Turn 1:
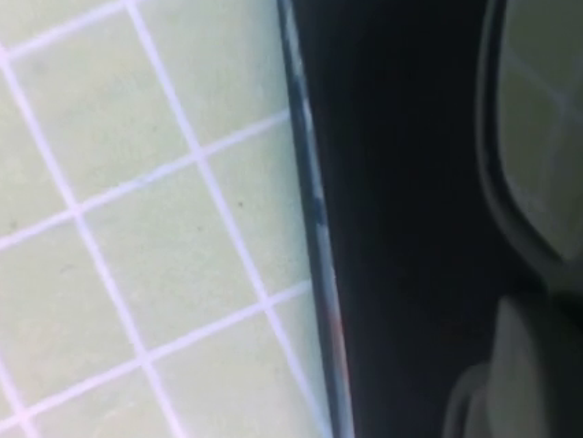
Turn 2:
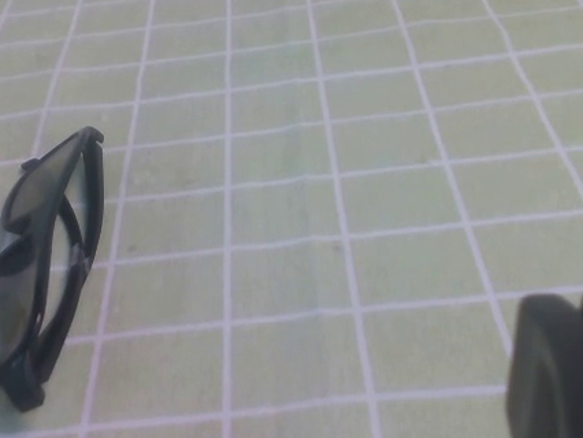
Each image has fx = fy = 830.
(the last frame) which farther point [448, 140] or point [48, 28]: Point [48, 28].
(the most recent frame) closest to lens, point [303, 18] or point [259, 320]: Point [259, 320].
